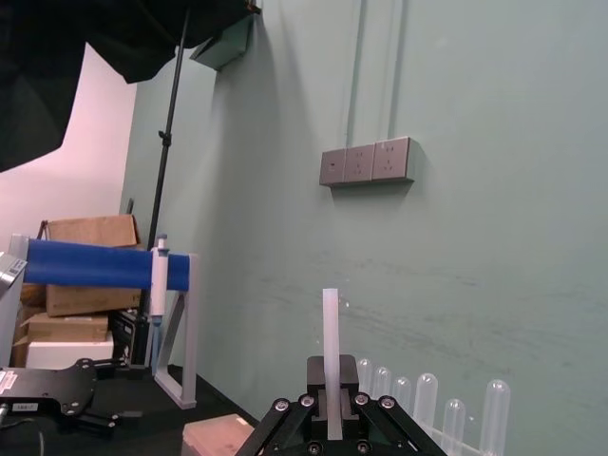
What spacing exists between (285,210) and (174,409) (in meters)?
0.627

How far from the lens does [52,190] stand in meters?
2.244

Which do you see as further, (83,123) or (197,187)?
(83,123)

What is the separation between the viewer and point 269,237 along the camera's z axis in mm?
1165

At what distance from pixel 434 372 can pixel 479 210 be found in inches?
12.44

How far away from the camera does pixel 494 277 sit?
25.38 inches

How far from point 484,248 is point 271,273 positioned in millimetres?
640

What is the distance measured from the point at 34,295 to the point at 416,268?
196.5cm

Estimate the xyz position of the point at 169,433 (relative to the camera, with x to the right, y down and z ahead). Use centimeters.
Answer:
(-21.3, 30.8, 57.2)

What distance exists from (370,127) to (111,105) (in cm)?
216.9

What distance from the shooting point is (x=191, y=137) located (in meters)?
1.730

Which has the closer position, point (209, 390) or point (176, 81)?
point (209, 390)

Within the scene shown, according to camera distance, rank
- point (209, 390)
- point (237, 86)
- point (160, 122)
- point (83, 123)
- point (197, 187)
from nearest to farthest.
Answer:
point (209, 390) → point (237, 86) → point (197, 187) → point (160, 122) → point (83, 123)

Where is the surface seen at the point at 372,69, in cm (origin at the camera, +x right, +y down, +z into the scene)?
(16.1, -40.6, 92.0)

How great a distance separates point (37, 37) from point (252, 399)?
50.21 inches

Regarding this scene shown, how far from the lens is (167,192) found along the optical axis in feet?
6.141

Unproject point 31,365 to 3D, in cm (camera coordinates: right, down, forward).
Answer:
(-109.3, 52.0, 146.7)

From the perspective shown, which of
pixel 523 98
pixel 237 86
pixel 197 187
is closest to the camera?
pixel 523 98

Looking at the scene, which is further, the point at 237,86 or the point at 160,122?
the point at 160,122

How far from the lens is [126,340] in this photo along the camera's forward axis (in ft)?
5.361

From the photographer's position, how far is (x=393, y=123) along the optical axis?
85.1cm

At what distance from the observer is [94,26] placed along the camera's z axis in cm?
113.1

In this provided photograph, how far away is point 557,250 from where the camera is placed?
1.897 ft
